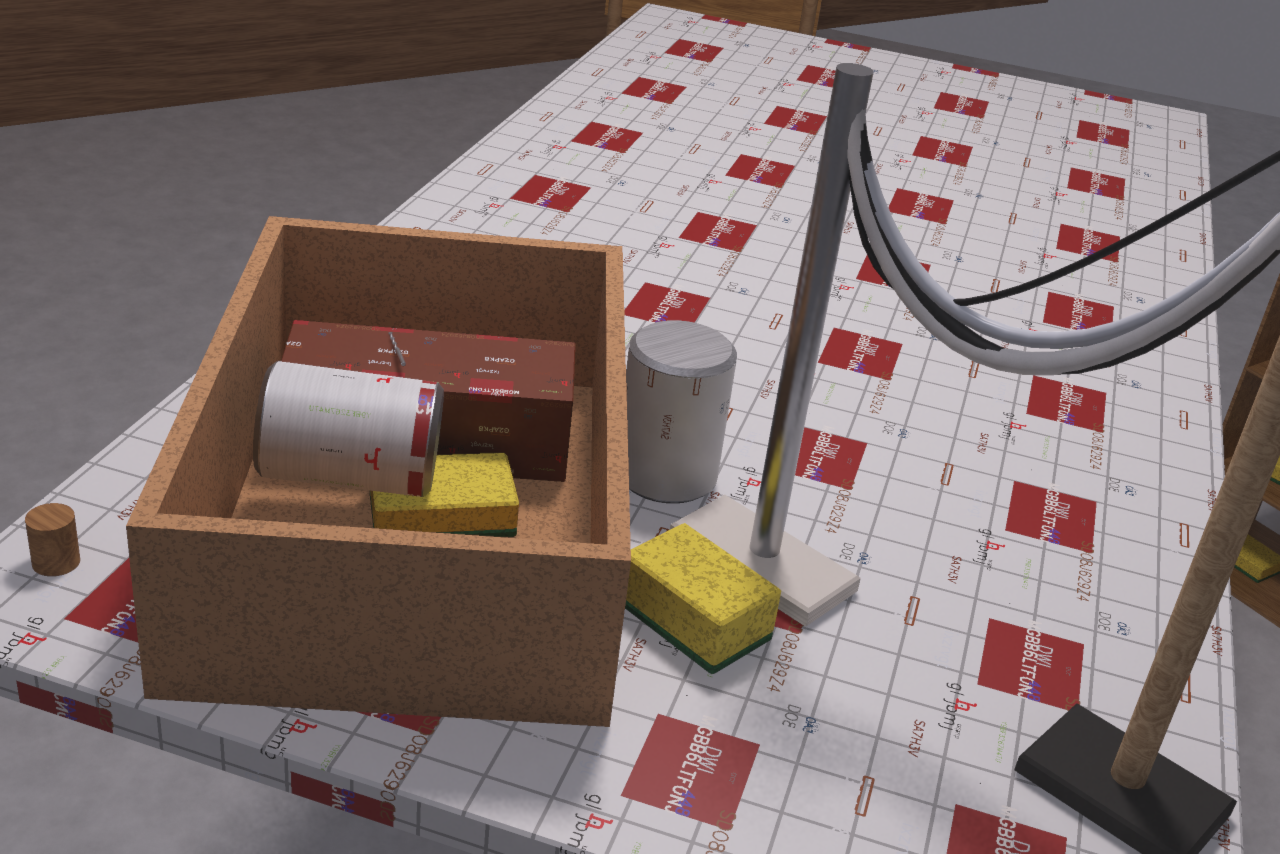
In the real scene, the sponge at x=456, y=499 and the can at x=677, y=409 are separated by 15.8 cm, point to point.
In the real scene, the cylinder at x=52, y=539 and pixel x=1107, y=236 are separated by 107.9 cm, point to point.
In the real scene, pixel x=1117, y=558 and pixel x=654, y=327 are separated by 36.3 cm, point to point.
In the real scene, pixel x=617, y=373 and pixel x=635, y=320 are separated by 32.1 cm, point to point.
